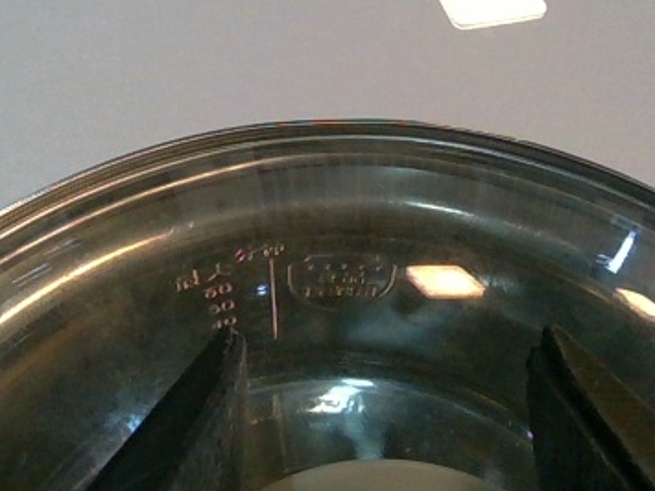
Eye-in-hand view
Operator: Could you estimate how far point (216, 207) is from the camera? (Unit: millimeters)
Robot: 165 millimeters
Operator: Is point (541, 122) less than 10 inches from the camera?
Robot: No
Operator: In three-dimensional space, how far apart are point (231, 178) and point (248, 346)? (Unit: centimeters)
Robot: 3.8 centimeters
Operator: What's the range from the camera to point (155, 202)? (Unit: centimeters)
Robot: 16.2 centimeters
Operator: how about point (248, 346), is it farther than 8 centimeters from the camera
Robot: Yes
